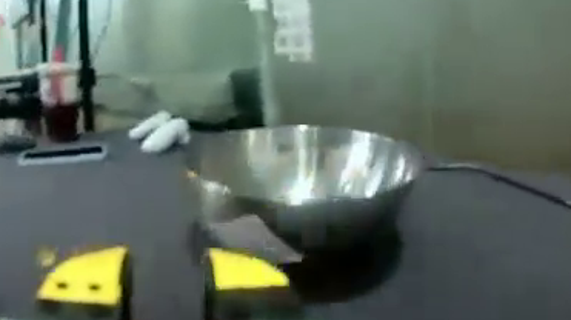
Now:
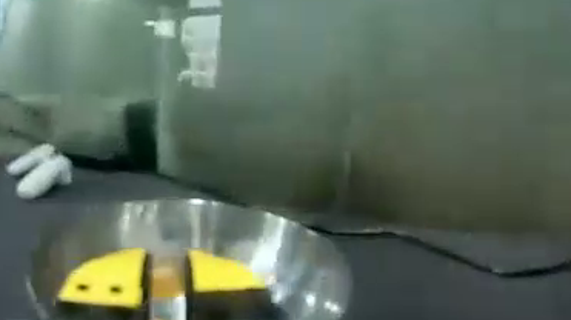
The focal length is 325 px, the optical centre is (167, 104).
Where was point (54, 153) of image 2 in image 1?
[171, 117]
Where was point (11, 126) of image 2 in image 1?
[121, 107]
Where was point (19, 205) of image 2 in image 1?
[146, 158]
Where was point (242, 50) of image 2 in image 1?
[328, 12]
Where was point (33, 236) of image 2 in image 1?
[160, 182]
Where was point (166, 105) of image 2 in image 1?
[269, 71]
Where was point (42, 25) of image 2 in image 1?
[141, 11]
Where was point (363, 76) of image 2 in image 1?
[435, 25]
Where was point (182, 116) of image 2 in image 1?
[282, 78]
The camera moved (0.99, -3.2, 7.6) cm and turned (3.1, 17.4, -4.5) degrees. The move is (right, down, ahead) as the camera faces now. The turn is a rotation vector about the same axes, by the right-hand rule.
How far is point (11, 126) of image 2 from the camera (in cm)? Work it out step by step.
In image 1: (121, 107)
Lens distortion: too large to triangulate
Estimated depth ≈ 119.6 cm
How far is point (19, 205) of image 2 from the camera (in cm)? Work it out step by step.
In image 1: (146, 158)
Lens distortion: too large to triangulate
Estimated depth ≈ 43.9 cm
